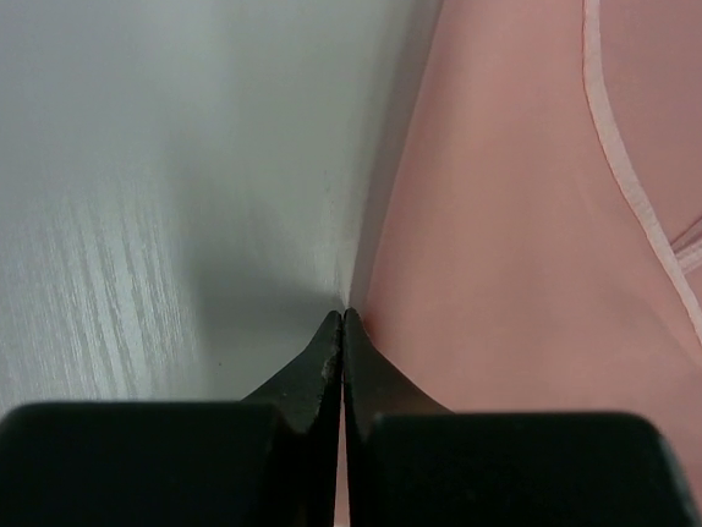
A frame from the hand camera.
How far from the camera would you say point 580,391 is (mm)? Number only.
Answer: 177
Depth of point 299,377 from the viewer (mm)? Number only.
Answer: 94
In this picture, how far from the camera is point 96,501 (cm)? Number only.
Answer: 3
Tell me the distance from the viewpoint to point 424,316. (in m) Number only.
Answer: 0.16
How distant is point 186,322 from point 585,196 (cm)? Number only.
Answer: 14
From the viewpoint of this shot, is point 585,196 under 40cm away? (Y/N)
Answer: Y
